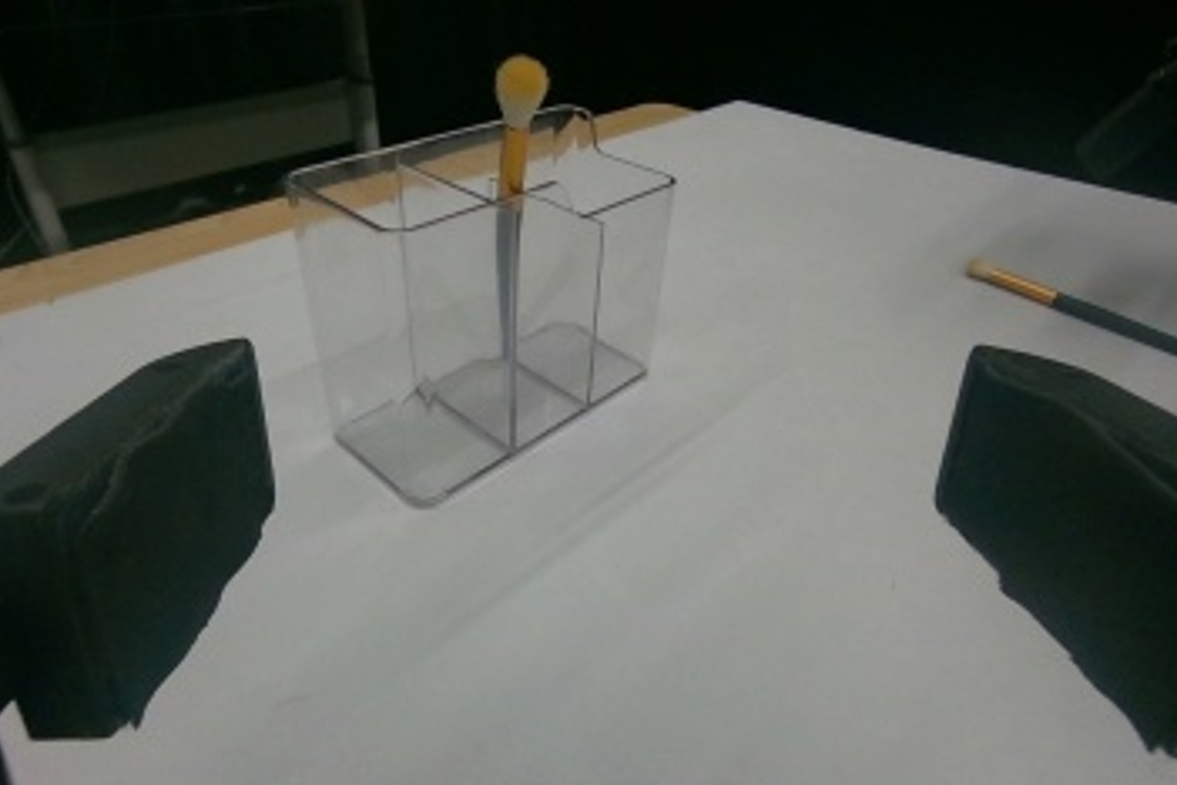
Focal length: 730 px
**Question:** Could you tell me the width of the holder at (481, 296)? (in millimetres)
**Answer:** 132 mm.

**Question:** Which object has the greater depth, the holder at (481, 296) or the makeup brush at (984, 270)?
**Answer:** The makeup brush.

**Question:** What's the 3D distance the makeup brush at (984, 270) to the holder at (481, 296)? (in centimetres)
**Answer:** 32.2 cm.

